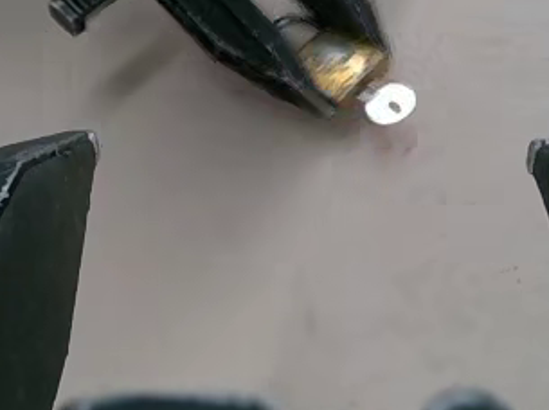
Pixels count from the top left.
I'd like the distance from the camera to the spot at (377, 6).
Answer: ~255 mm
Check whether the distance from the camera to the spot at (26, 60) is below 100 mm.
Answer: No
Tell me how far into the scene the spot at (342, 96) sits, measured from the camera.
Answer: ~218 mm
